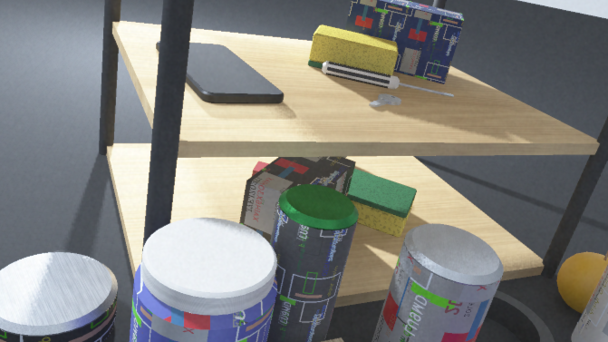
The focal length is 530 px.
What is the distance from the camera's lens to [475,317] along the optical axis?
334 millimetres

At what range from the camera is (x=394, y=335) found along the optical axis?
1.164 feet

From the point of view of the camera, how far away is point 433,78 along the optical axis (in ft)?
1.97

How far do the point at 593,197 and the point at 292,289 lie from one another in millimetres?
652

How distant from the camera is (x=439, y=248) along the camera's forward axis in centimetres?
34.2

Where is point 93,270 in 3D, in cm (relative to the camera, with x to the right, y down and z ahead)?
(-15.3, 7.3, 39.2)

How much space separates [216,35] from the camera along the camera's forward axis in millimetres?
594

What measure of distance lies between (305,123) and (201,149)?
0.09 meters

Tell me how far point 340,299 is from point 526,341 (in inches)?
6.55

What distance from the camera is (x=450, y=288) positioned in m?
0.32

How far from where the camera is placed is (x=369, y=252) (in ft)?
1.73

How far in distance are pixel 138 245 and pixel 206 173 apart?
0.518ft

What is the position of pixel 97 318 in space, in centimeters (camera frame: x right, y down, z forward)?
(-13.7, 9.8, 35.8)

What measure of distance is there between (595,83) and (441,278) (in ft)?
5.54

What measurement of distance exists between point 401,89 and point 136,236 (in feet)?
0.97

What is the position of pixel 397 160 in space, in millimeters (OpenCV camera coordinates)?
(134, -16, 756)

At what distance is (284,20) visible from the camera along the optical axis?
1636 millimetres

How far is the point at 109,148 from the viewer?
0.62m
